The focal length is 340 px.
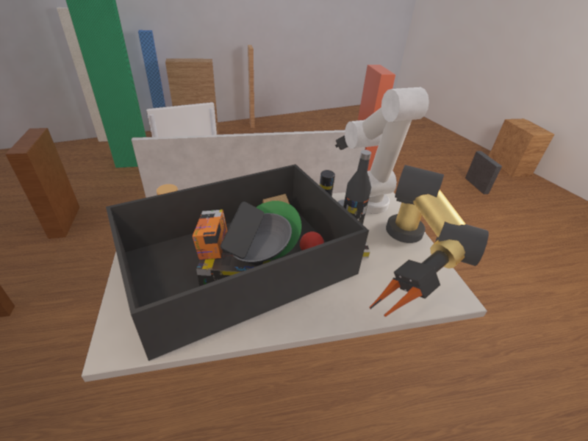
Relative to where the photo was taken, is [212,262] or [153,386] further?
[153,386]

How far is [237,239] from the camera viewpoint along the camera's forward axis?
90.2 centimetres

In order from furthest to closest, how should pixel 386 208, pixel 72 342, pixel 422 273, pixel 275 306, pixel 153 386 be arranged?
pixel 72 342
pixel 153 386
pixel 386 208
pixel 275 306
pixel 422 273

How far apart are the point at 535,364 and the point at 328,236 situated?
5.137 feet

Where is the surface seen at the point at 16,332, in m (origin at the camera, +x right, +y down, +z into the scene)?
(-1.470, 0.594, 1.819)

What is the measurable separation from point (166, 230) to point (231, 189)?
238mm

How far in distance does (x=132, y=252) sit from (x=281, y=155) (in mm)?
808

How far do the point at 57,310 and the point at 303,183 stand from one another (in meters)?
1.70

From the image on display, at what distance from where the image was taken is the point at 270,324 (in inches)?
34.37

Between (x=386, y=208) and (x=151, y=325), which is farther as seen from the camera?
(x=386, y=208)

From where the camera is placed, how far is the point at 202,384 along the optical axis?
1658 millimetres

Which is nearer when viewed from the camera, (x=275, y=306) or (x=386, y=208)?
(x=275, y=306)

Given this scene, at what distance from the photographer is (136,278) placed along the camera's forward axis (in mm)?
963

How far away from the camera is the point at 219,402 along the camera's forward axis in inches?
62.80

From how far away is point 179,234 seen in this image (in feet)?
3.62

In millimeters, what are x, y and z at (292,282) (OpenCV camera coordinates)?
(-5, 159, 882)

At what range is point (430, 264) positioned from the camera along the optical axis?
2.762ft

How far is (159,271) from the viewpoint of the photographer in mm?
987

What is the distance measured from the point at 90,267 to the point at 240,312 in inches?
71.15

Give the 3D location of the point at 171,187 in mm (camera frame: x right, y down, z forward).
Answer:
(-393, -107, 1103)

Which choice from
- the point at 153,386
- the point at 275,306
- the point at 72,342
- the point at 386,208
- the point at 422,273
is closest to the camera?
the point at 422,273

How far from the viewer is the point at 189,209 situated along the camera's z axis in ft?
3.50

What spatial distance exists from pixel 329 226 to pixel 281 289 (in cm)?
29.6
